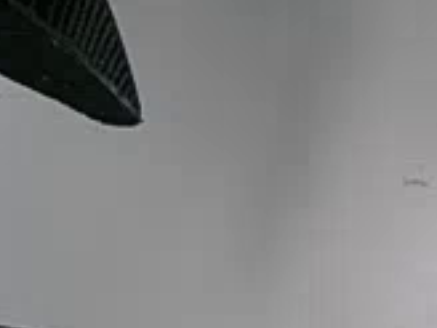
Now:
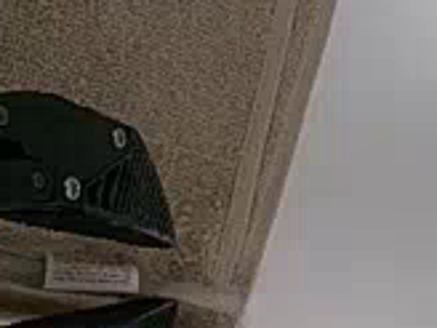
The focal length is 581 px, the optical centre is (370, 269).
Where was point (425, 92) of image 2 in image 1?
out of view
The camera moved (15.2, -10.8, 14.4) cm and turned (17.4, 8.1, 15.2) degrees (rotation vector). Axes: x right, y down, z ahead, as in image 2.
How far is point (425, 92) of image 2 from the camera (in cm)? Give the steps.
Same point in image 1: out of view, so can't triangulate
Estimated depth: about 28.5 cm
